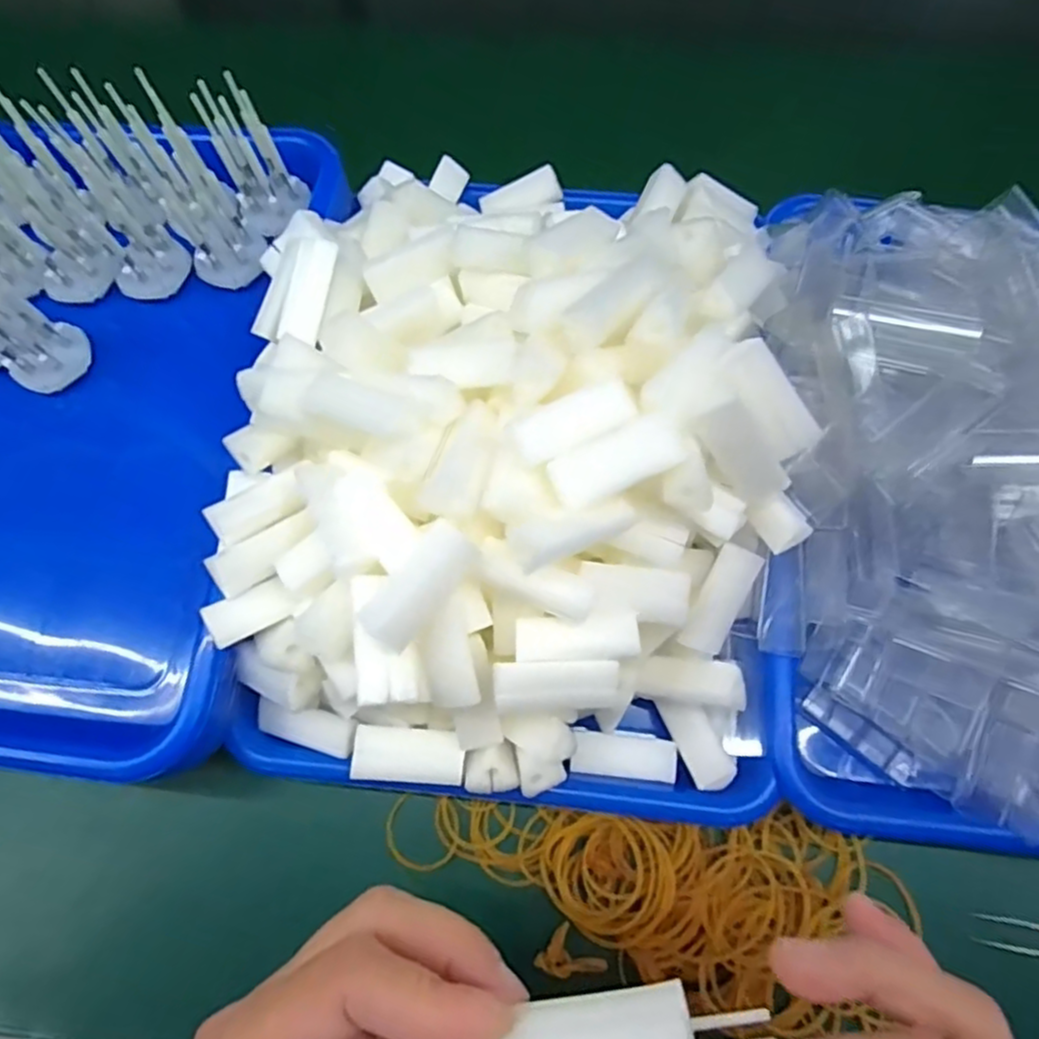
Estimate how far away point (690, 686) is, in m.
0.288
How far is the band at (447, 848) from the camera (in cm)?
29.6
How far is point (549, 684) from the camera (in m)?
0.236
